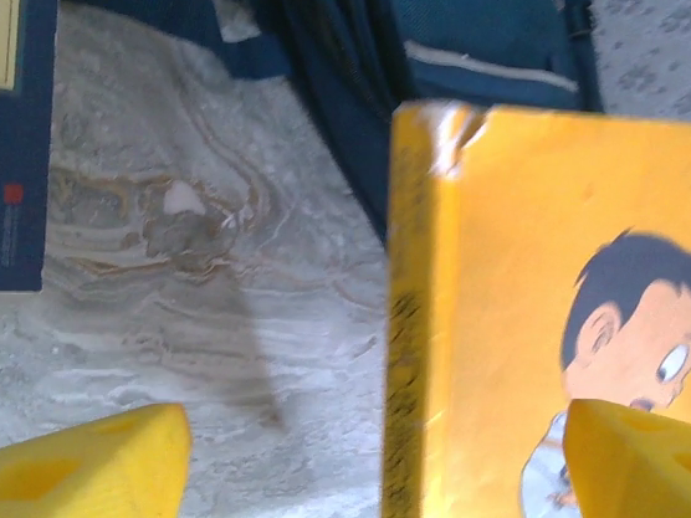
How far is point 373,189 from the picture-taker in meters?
0.318

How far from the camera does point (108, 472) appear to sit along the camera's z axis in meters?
0.069

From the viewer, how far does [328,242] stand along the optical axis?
314mm

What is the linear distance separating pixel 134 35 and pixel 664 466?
0.892 feet

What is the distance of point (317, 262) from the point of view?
30.6 cm

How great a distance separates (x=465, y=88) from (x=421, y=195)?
245 mm

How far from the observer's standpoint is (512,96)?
13.77 inches

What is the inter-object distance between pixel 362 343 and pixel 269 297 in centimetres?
7.9

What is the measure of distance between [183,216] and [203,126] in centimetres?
5.2

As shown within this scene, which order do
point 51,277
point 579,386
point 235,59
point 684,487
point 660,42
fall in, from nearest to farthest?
point 684,487 < point 579,386 < point 51,277 < point 235,59 < point 660,42

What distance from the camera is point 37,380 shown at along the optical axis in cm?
20.4

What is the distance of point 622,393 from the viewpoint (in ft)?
0.440

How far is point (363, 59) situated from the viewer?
0.280 m

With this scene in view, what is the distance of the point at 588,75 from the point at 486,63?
189mm

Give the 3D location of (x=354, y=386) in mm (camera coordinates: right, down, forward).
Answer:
(6, 83, 318)

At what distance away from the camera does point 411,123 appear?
0.326 ft

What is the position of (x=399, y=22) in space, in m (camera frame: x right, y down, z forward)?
(0.032, -0.140, 0.283)

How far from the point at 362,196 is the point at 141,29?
0.160 meters

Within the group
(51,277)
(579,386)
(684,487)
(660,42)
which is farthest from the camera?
(660,42)

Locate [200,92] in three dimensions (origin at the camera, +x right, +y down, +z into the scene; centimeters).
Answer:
(-7.9, -9.1, 26.4)

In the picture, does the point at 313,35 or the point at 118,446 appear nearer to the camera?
the point at 118,446

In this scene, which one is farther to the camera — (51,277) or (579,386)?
(51,277)

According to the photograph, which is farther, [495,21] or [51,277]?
[495,21]
